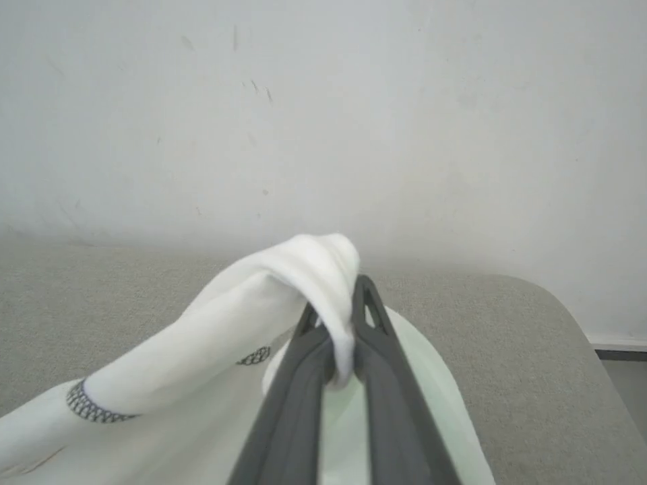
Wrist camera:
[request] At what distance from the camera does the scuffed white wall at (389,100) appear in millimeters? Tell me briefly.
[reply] Maybe 428 mm.
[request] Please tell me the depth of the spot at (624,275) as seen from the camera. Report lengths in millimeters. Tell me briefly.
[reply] Roughly 571 mm.
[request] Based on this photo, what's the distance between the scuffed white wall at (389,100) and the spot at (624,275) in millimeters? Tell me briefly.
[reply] About 556 mm, straight-line.
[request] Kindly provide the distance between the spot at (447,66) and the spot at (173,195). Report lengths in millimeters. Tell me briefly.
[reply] It comes to 466 mm.
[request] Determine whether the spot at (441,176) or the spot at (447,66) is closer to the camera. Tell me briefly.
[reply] Should be the spot at (447,66).
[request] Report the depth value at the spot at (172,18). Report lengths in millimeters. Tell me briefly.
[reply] Roughly 400 mm.
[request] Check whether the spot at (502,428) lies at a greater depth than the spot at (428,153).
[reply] no
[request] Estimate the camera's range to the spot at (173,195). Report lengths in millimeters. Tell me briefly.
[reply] The camera is 579 mm from the spot at (173,195).
